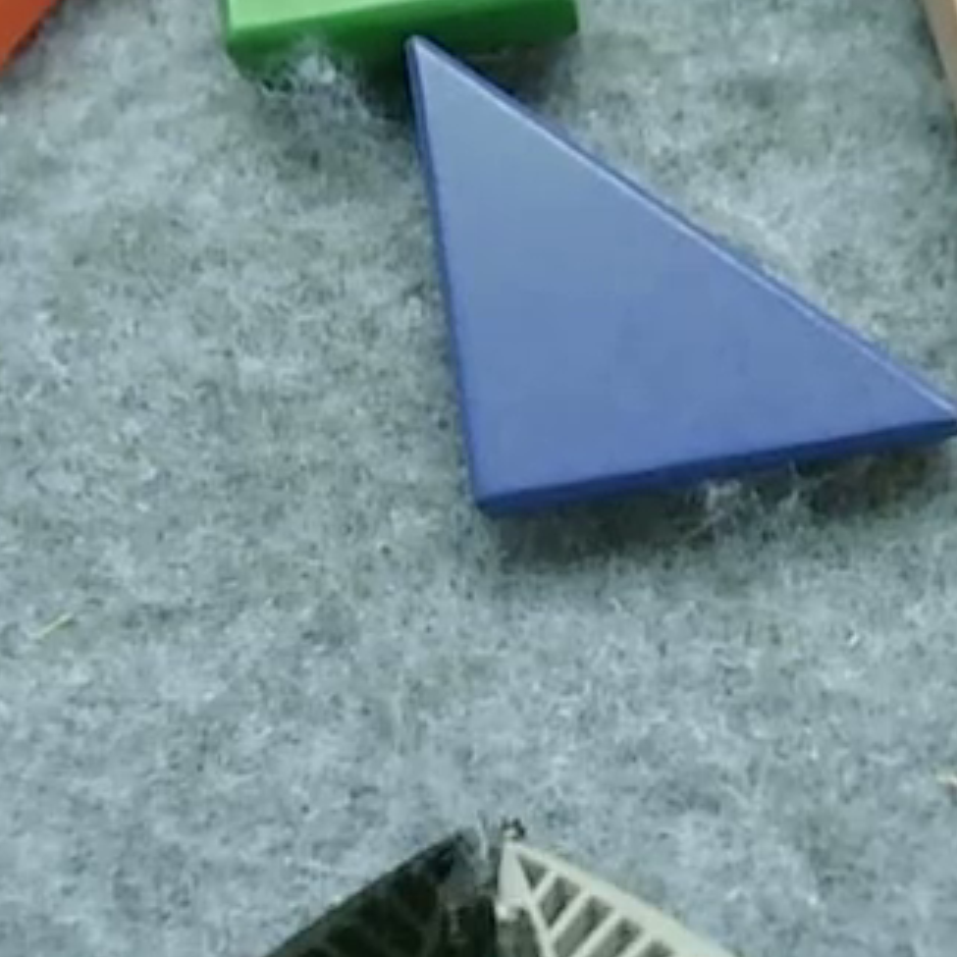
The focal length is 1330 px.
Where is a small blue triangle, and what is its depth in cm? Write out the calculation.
Pixel: (622, 354)
Edge pixels: (495, 513), (691, 226)
Span in pixels = √((691 - 495)² + (513 - 226)²) = 348 px
True span ≈ 3.3 cm
Distance = focal length × true span / span in pixels = 1330 × 3.3 / 348 = 12.6 cm
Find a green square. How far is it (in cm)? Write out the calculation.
Pixel: (363, 10)
Edge pixels: (225, 17), (575, 17)
Span in pixels = 575 - 225 = 350 px
True span ≈ 3.5 cm
Distance = focal length × true span / span in pixels = 1330 × 3.5 / 350 = 13.3 cm
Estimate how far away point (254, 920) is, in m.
0.137
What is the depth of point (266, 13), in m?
0.131
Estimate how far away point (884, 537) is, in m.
0.133
